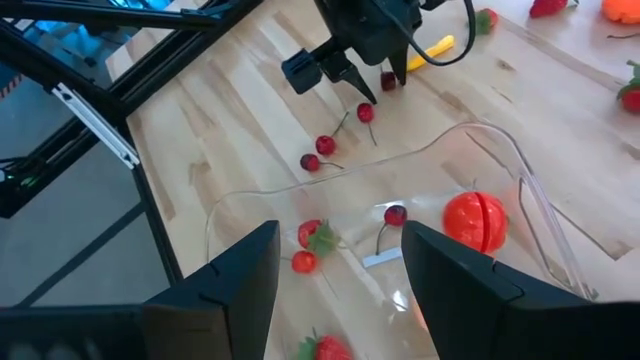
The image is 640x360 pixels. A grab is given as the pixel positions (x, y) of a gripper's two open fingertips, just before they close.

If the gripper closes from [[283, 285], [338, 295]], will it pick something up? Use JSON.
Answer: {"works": false, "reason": "misses"}

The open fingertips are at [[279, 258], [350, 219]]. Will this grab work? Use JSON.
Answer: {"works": true}

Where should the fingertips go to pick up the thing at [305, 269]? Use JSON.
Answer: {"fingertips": [[295, 241], [339, 251]]}

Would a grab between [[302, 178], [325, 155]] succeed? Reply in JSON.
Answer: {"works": false, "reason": "blocked"}

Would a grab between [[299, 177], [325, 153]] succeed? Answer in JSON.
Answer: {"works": false, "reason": "blocked"}

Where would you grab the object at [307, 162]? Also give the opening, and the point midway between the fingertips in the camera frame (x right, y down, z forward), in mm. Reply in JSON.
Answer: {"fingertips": [[296, 162], [327, 170]], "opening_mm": 43, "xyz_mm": [-8, -15, 390]}

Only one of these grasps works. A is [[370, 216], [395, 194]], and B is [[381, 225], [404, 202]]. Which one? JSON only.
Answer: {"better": "B", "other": "slips"}

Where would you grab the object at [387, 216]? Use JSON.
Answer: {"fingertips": [[383, 202], [408, 230]]}

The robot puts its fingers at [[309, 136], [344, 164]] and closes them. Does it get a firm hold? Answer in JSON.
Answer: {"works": true}

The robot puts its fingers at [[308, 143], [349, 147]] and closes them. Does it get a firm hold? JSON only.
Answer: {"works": true}

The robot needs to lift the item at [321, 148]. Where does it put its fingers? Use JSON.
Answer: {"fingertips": [[314, 131], [342, 165]]}

